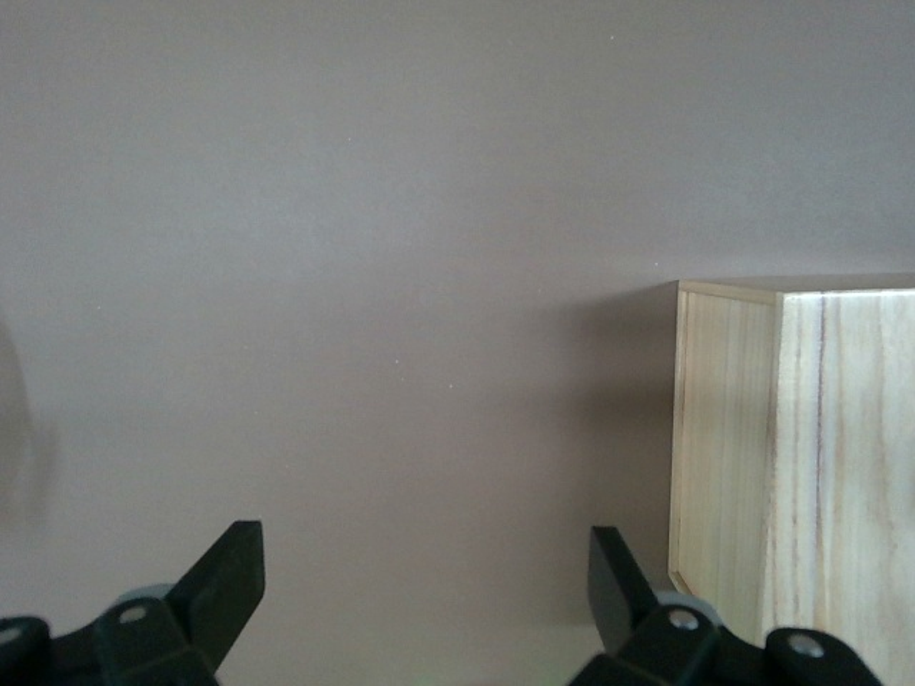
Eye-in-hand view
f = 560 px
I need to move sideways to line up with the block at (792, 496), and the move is 0.257 m to the right.
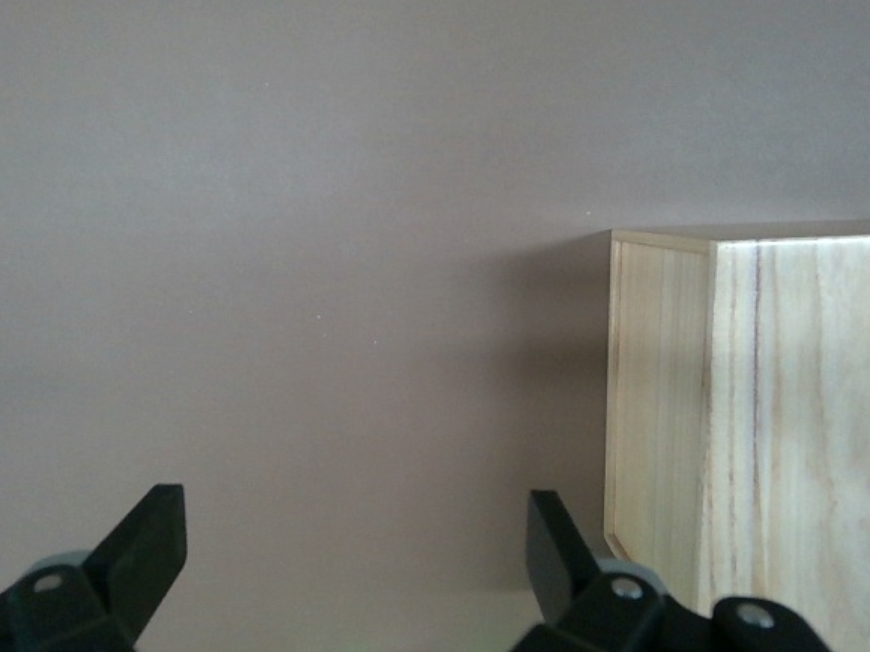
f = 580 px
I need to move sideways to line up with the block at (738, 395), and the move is 0.253 m to the right.
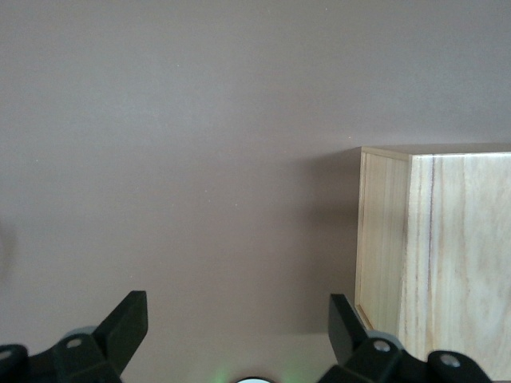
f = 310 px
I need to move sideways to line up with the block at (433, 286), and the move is 0.257 m to the right.
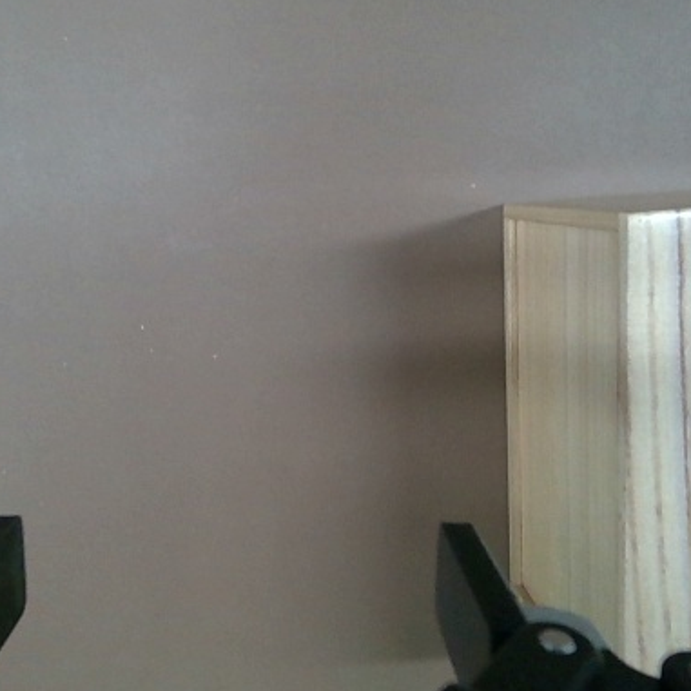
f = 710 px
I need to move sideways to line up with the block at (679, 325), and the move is 0.230 m to the right.
